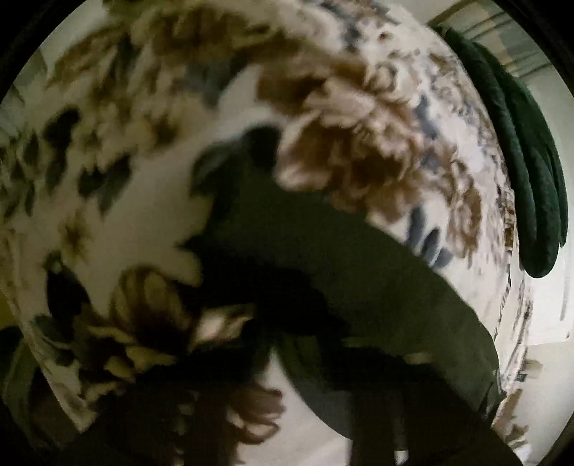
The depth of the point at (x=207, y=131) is 87 mm.
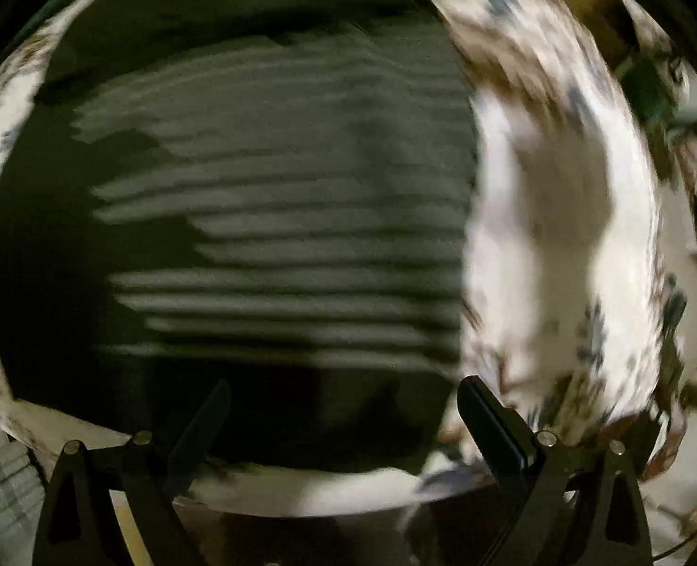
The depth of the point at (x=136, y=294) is 131 mm.
